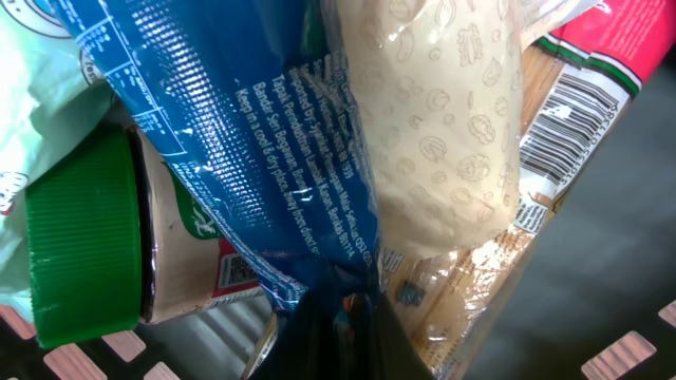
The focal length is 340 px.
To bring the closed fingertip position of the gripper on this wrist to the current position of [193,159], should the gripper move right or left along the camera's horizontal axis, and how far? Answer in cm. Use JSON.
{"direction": "left", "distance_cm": 2.7}

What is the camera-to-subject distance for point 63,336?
0.263 ft

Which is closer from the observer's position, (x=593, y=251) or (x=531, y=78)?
(x=531, y=78)

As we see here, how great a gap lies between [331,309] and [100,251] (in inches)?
2.16

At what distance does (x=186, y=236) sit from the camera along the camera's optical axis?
8.7cm

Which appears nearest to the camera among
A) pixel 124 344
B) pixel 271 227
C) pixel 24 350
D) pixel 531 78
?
pixel 271 227

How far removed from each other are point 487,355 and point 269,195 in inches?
5.98

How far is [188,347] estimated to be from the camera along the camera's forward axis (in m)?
0.185

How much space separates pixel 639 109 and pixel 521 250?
0.272ft

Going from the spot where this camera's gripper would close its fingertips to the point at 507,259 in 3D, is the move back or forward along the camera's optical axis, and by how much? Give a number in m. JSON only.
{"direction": "forward", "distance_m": 0.034}

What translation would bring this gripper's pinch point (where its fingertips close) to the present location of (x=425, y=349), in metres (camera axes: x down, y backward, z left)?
(0.028, -0.037, -0.034)

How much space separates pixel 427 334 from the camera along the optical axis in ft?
0.432

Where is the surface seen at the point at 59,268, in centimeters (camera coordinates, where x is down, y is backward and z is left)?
(1.7, -7.6, 6.2)

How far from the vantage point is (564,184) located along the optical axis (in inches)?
4.93

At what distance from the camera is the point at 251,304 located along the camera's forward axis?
0.183 meters

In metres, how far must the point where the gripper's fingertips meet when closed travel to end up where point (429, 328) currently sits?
0.055

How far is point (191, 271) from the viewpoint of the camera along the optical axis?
9.1 cm

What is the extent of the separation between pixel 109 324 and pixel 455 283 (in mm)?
111

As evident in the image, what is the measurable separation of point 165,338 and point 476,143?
183mm

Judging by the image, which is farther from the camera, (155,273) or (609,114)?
(609,114)

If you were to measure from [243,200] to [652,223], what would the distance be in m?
0.175

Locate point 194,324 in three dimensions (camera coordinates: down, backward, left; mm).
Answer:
(74, -188, 79)

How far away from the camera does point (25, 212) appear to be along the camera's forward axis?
74mm

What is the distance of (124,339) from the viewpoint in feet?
0.555

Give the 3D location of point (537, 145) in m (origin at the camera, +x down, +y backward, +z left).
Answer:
(-0.016, -0.121, -0.070)

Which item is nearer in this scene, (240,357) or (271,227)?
(271,227)

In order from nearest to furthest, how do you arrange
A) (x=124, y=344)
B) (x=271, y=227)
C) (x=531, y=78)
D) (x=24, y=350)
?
(x=271, y=227)
(x=531, y=78)
(x=24, y=350)
(x=124, y=344)
